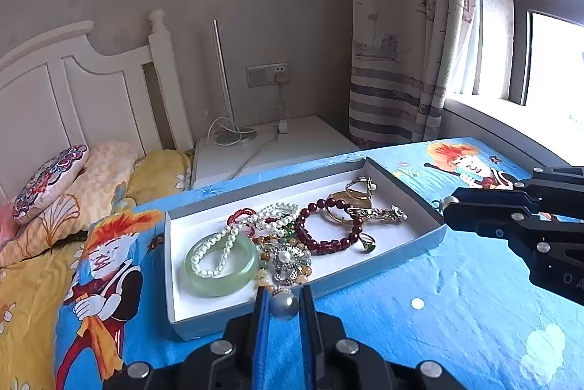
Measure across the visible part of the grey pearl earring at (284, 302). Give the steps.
Physical size ≈ 1.4 cm
Opposite edges: (284, 291), (284, 321)
Size in pixels = 321 - 291 = 30 px
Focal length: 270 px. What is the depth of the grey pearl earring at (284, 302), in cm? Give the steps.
Distance = focal length · physical size / size in pixels = 270 · 1.4 / 30 = 12.6 cm
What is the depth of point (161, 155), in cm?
90.4
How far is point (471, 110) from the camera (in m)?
0.512
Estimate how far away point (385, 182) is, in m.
0.348
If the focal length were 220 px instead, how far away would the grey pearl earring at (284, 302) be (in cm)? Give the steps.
Distance = focal length · physical size / size in pixels = 220 · 1.4 / 30 = 10.3 cm
